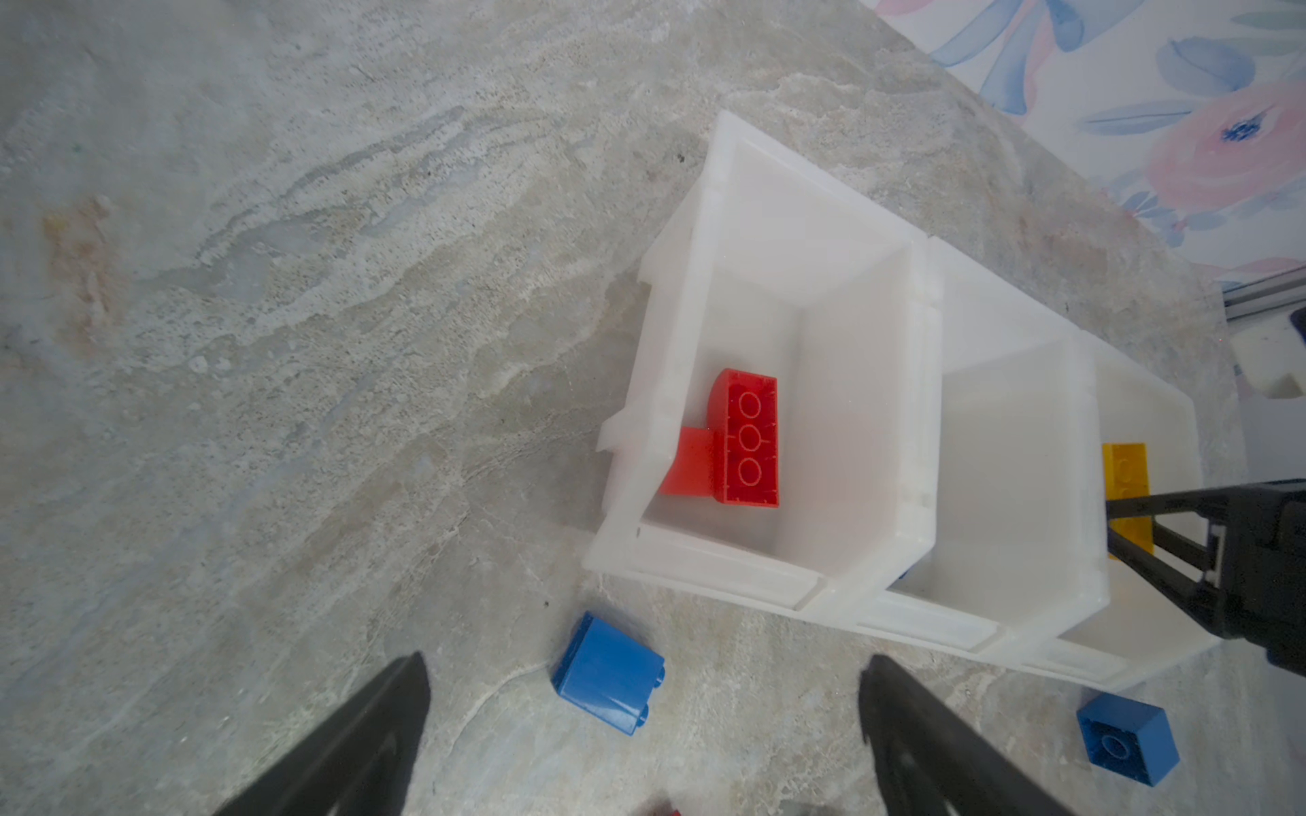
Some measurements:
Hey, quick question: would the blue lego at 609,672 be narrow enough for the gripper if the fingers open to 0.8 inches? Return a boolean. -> False
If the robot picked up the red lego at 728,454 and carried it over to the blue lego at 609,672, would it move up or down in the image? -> down
